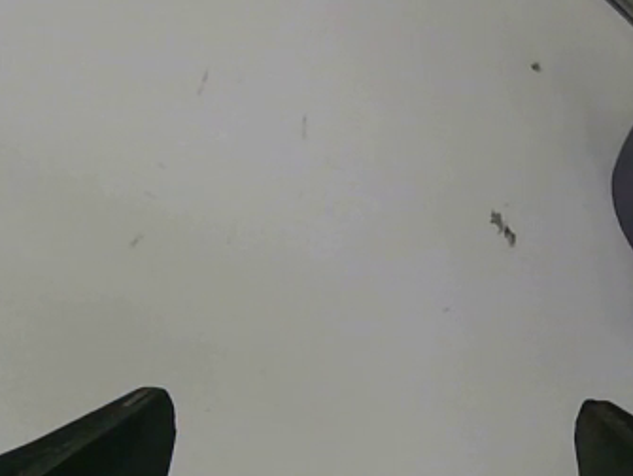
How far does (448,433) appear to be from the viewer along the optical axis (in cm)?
43.8

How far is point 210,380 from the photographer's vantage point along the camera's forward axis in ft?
1.18

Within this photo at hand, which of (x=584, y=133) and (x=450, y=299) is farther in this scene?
(x=584, y=133)

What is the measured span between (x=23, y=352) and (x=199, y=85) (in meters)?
0.17

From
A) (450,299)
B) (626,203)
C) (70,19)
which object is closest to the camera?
(70,19)

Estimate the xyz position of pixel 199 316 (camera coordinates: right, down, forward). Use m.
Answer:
(-0.056, 0.039, 0.368)

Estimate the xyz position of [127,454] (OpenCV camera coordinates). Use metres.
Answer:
(-0.032, 0.037, 0.128)

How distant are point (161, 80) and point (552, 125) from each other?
34.2 cm

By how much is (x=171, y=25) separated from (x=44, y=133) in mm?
99

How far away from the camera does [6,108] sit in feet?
1.14

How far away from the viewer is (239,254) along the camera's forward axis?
39.2 cm

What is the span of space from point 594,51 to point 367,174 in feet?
1.12

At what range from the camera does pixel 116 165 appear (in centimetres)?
36.8

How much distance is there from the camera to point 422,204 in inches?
19.09

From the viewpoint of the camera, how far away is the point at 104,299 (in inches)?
13.54

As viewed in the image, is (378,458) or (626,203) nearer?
(378,458)

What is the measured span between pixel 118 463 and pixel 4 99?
26.3 cm

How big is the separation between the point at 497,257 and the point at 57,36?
0.30 metres

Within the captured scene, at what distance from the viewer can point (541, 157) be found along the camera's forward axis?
1.913 feet

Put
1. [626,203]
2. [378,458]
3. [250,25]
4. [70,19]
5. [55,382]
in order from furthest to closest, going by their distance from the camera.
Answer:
[626,203] → [250,25] → [378,458] → [70,19] → [55,382]

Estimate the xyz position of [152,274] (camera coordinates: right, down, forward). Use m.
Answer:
(-0.076, 0.018, 0.360)

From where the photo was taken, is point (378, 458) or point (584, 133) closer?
point (378, 458)

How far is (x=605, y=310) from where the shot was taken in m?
0.57
